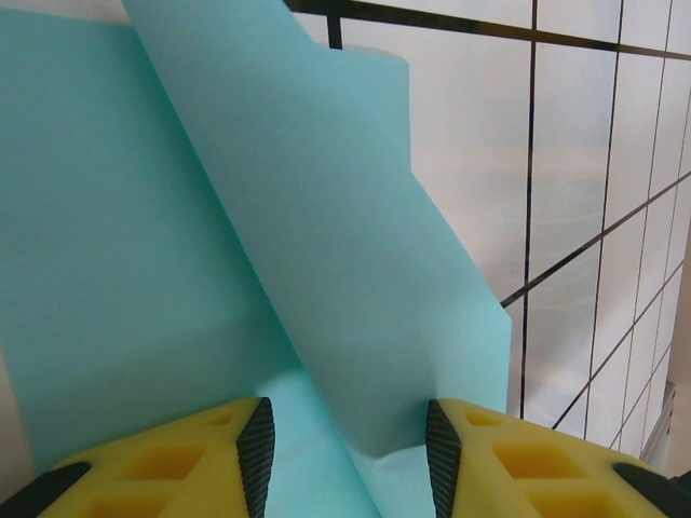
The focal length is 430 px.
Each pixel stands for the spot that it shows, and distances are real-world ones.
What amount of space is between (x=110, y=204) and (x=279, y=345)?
4.6 centimetres

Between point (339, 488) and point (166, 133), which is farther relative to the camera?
point (339, 488)

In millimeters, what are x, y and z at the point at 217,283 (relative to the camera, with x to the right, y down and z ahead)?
(-25, 4, 84)

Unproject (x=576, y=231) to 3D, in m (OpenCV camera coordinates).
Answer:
(0.119, -0.015, 0.217)

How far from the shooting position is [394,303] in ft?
0.313

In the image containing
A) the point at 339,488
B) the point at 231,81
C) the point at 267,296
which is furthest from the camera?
the point at 339,488

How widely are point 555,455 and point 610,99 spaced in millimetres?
222

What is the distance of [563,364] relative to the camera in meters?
0.236

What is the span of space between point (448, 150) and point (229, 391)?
3.64 inches

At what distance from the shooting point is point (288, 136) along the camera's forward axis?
0.255 ft

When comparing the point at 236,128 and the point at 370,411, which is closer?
the point at 236,128

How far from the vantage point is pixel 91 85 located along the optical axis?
0.064 meters

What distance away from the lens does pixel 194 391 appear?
0.084 metres

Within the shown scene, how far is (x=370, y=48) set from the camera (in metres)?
0.102

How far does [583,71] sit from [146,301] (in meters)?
0.208

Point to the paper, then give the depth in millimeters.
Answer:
(325, 216), 85 millimeters

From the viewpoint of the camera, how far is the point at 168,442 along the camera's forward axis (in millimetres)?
70

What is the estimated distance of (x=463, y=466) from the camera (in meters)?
0.066
